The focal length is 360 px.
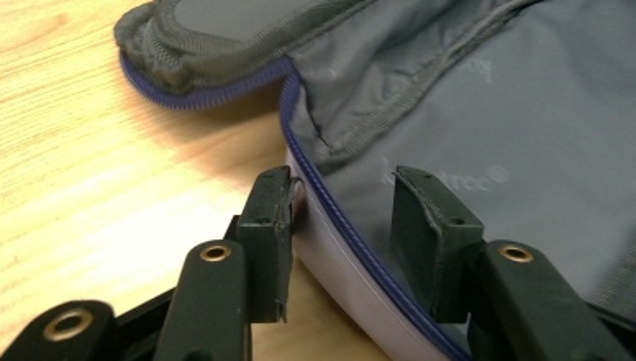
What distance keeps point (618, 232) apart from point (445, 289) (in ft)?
0.24

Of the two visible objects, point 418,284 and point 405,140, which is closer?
point 418,284

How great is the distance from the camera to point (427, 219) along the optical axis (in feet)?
0.25

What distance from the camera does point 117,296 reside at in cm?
11.1

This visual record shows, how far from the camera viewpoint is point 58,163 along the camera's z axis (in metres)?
0.13

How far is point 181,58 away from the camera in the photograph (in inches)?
4.13

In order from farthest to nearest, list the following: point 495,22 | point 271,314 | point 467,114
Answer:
point 495,22 > point 467,114 > point 271,314

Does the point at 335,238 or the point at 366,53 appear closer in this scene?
the point at 335,238

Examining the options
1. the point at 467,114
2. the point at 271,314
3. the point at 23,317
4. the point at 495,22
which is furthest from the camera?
the point at 495,22

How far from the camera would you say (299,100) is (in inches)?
4.63

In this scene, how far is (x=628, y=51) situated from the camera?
16.2 centimetres

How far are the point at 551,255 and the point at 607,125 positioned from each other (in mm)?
71

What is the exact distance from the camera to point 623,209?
0.379ft

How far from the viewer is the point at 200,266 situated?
0.06 metres

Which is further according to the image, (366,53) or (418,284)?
(366,53)

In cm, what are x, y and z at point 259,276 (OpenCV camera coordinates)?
(-1.2, 2.0, 7.3)

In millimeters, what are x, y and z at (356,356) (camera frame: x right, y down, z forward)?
(11, 52, 106)

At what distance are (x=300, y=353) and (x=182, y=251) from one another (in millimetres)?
50

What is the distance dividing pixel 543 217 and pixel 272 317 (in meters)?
0.09

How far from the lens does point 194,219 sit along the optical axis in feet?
0.40

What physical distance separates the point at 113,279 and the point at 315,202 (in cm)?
7.5

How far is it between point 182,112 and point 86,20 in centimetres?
7.9

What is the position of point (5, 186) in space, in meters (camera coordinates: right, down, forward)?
(-0.115, 0.002, 0.126)
